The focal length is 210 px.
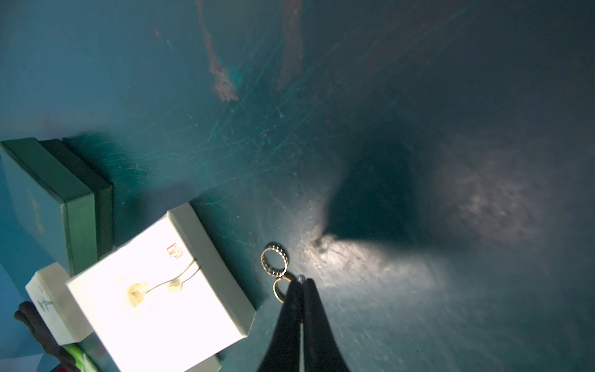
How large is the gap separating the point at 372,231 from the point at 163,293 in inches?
5.19

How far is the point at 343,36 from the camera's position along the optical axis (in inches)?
3.16

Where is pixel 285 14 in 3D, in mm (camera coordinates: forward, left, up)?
(86, 5, 64)

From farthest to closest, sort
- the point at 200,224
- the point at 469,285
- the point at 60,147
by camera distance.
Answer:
1. the point at 60,147
2. the point at 200,224
3. the point at 469,285

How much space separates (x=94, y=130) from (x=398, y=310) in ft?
0.791

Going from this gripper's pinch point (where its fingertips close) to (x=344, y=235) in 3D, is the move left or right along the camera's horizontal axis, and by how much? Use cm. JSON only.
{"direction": "right", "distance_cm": 2.3}

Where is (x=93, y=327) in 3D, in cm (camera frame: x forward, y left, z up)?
(13.9, 13.5, -9.1)

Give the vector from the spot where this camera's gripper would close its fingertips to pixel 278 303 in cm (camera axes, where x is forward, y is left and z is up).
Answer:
(4.3, 1.3, -2.5)

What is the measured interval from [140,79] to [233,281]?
0.136 meters

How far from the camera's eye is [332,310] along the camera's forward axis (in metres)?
0.121

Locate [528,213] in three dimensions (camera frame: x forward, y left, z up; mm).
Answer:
(73, -81, -11)

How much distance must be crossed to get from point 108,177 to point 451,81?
240mm

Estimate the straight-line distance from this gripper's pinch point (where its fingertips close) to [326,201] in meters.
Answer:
0.044

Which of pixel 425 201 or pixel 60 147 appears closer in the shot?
pixel 425 201

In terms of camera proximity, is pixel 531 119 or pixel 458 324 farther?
pixel 458 324

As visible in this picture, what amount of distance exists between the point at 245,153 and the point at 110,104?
0.383 ft

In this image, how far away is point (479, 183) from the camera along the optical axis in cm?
7.6

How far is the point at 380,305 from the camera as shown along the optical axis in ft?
0.351

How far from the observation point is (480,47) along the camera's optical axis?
0.217 feet

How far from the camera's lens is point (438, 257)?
0.292 ft

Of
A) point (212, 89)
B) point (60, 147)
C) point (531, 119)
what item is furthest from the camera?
point (60, 147)

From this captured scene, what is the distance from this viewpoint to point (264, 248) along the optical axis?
5.06 inches

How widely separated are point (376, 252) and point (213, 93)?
0.369 feet

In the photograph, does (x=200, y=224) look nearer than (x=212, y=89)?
No

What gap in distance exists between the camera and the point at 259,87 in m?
0.100

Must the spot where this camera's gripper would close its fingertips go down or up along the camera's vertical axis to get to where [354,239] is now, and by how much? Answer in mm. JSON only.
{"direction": "up", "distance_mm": 24}

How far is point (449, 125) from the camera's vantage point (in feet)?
0.245
